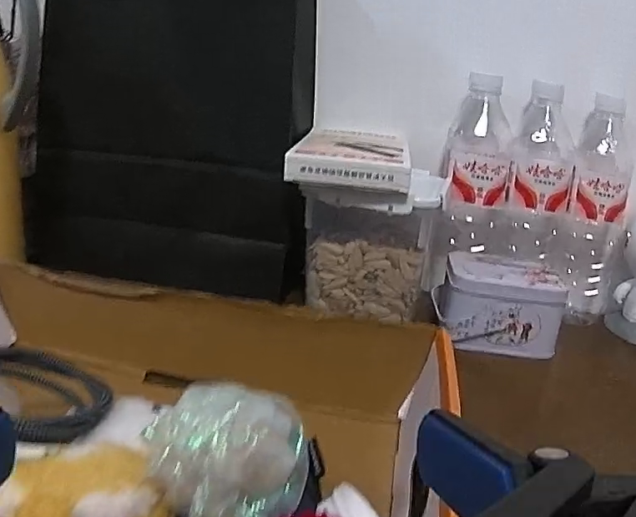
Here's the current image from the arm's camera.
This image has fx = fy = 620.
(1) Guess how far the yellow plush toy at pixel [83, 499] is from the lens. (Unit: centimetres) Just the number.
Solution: 21.3
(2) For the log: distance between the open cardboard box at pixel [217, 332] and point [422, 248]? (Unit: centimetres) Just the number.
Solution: 20.0
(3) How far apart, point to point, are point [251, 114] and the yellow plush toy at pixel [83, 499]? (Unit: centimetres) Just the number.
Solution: 36.6
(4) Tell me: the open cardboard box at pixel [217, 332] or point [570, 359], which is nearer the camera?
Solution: open cardboard box at pixel [217, 332]
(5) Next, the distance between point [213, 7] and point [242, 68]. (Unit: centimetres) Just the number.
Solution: 6.0
